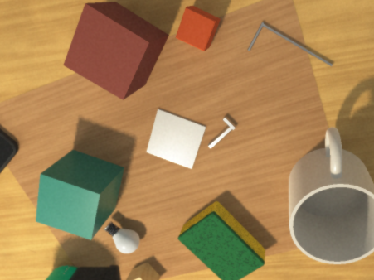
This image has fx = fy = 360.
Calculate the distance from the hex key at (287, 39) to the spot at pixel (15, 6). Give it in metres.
0.262 metres.

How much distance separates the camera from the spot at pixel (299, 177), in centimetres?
33.4 centimetres.

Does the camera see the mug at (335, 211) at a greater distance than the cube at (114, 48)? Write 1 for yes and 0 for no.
1

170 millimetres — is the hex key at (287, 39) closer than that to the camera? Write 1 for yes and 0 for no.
0

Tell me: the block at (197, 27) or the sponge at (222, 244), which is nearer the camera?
The block.

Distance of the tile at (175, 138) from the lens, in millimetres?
392 millimetres.

